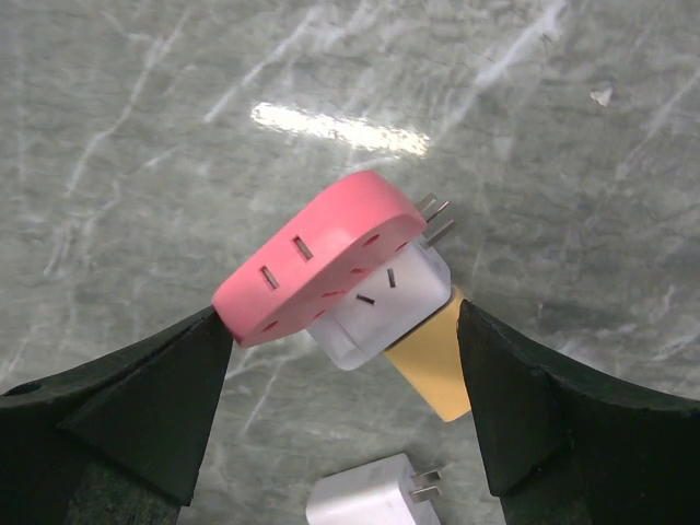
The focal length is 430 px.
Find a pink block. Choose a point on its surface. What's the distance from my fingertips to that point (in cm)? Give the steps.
Where the fingertips would meet: at (342, 313), depth: about 14.9 cm
Pink block: at (356, 224), depth: about 11.6 cm
Forward = object depth - fingertip depth = 11.6 - 14.9 = -3.3 cm
Right of the fingertips: about 0.5 cm
Down from the fingertips: about -2.8 cm
Distance = sqrt(forward^2 + right^2 + down^2) = sqrt((-3.3)^2 + 0.5^2 + (-2.8)^2) = 4.4 cm
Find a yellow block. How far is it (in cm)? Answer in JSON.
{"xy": [427, 356], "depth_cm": 17.9}
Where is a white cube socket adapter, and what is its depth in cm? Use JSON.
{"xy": [380, 492], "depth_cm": 21.6}
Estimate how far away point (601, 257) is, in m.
0.204
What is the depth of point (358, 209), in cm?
11.7
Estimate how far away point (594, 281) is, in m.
0.206
